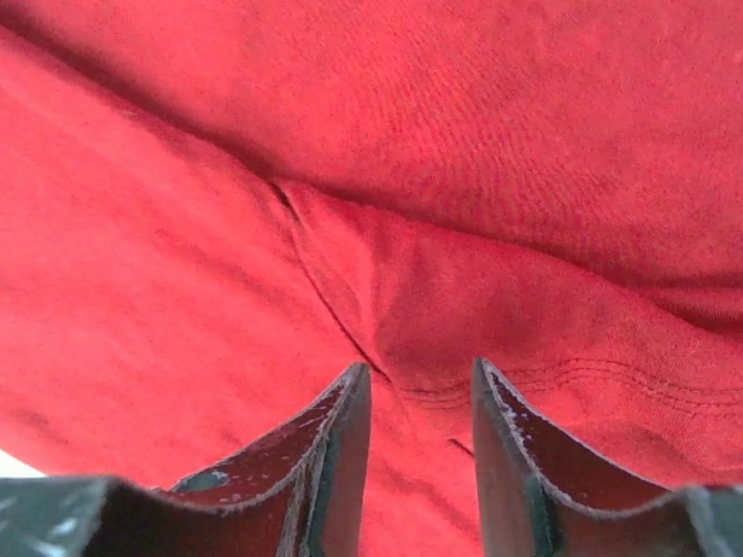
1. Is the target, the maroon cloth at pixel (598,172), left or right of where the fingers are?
Right
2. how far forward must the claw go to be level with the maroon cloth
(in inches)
1.7 in
